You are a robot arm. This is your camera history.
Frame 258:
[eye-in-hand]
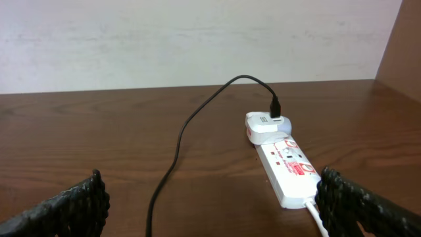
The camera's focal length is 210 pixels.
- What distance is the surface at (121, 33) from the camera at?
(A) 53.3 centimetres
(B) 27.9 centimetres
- A
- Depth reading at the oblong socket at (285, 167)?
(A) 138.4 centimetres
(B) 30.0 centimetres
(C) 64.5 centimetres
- B
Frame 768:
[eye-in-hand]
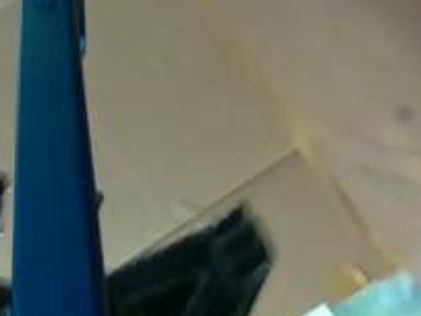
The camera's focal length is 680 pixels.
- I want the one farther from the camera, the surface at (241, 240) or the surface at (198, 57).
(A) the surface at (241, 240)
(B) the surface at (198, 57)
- B
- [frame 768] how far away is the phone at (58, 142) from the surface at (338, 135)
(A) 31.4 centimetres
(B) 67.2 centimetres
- B
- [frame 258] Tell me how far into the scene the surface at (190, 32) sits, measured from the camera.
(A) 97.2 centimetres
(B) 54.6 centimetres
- B
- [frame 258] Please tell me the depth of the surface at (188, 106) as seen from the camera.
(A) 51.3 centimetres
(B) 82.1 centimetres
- A
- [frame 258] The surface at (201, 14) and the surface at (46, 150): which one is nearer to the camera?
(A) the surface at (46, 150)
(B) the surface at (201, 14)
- A
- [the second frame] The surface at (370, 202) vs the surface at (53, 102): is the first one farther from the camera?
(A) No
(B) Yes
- B
